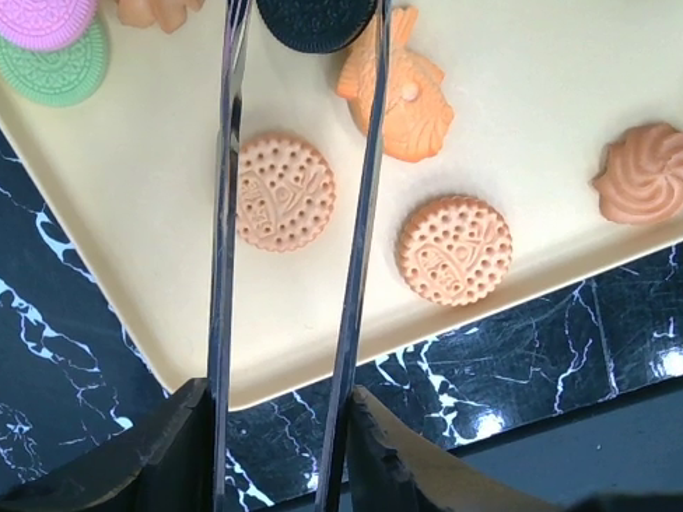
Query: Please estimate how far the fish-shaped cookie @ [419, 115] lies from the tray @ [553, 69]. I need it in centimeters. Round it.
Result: 6 cm
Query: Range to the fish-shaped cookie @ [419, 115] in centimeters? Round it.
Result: 21 cm
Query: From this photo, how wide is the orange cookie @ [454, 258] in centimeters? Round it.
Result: 5 cm
